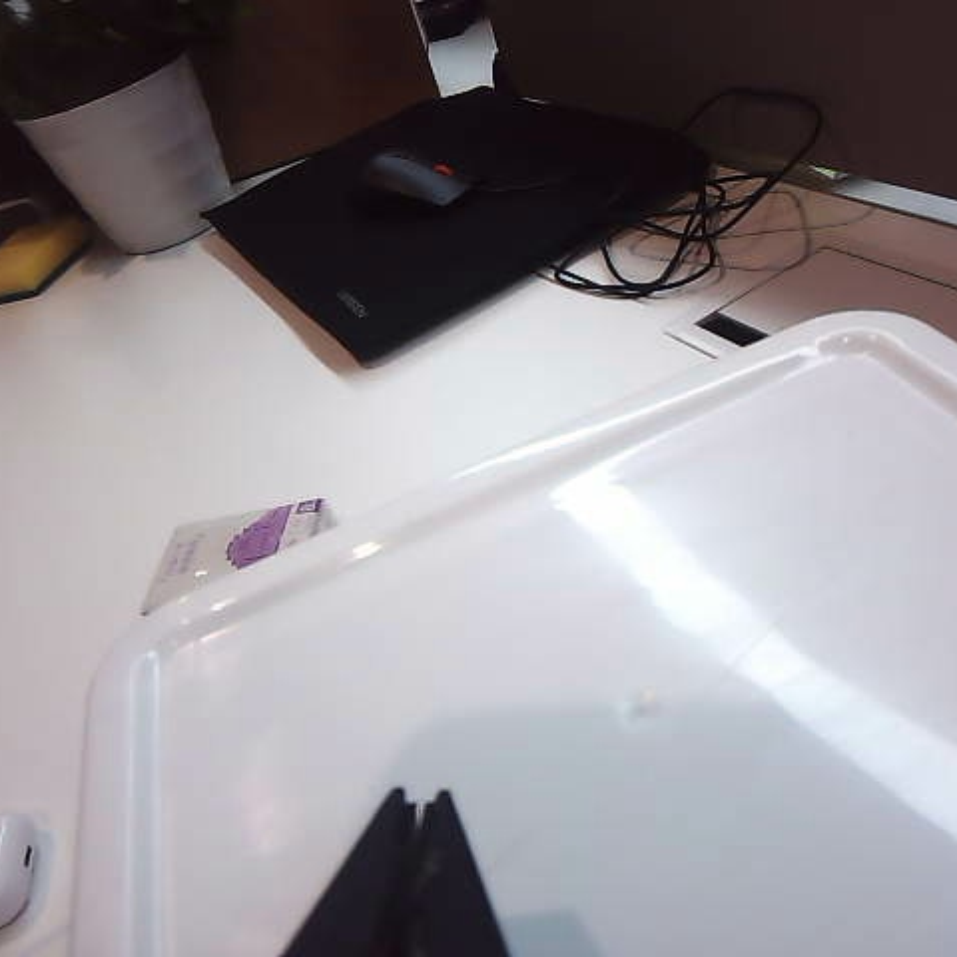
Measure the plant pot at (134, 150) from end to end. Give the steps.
Actual size ≈ 13.1 cm
Edge pixels: (104, 96), (165, 245)
Apparent size = √((165 - 104)² + (245 - 96)²) = 161 px
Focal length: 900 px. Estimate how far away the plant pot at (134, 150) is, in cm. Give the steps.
Distance from the camera = focal length · actual size / apparent size = 900 · 13.1 / 161 = 73.2 cm
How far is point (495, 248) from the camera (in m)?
0.58
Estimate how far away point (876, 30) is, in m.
0.44
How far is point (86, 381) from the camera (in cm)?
64.4
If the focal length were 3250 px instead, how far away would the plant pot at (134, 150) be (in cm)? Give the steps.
Distance from the camera = focal length · actual size / apparent size = 3250 · 13.1 / 161 = 264.4 cm
